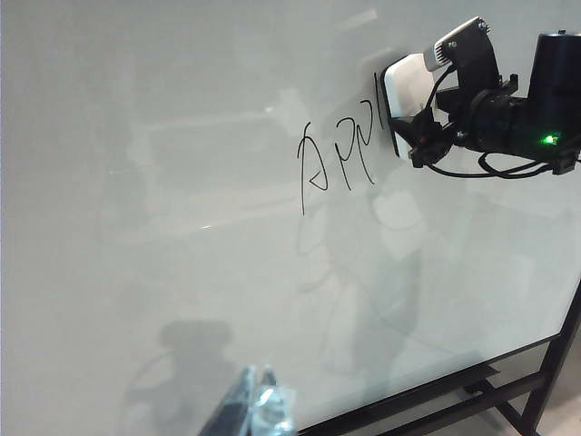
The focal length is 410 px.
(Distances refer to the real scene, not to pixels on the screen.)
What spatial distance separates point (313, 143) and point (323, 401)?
47.2 centimetres

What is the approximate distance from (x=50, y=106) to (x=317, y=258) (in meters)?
0.37

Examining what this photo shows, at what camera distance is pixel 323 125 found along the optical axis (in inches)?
20.03

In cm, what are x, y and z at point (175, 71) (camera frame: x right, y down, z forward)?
(-12.6, -15.2, 42.6)

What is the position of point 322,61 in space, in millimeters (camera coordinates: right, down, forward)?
(28, -181, 475)

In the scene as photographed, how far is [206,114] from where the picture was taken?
1.494 feet

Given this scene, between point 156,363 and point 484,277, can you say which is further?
point 484,277

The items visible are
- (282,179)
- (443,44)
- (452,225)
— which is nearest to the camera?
(443,44)

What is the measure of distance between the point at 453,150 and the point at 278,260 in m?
0.29

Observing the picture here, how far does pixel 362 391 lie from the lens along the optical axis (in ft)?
2.51

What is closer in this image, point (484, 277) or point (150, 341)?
point (150, 341)

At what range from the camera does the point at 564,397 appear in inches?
41.91

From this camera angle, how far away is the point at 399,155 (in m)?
0.54

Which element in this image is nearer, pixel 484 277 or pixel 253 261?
pixel 253 261

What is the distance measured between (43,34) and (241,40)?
0.18m

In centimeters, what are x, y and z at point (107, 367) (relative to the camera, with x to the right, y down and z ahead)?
(-25.3, 19.7, 55.0)

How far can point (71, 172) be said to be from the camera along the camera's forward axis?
434 millimetres

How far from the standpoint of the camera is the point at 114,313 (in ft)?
1.71

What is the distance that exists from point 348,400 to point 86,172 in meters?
0.59

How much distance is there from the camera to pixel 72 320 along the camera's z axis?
504 millimetres

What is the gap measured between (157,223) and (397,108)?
0.32 meters

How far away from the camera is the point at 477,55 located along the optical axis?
0.41 metres

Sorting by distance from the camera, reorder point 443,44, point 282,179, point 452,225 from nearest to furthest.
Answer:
point 443,44
point 282,179
point 452,225
